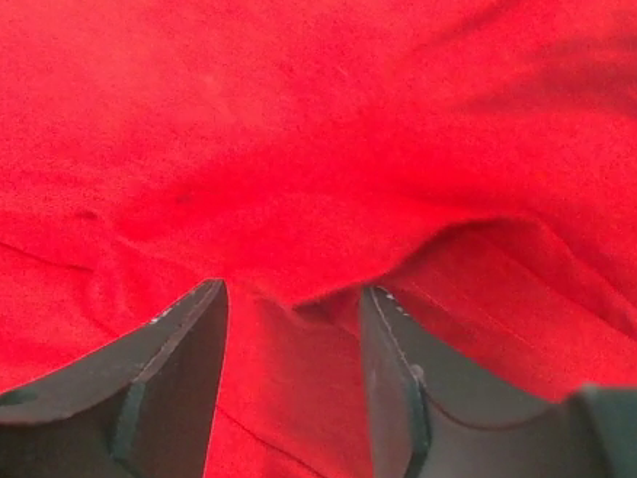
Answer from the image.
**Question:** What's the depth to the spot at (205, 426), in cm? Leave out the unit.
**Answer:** 12.7

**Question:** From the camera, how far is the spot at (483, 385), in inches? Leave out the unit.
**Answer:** 3.2

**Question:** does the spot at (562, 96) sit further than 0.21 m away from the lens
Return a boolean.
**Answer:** False

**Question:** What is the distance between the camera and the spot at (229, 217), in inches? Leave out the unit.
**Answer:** 6.4

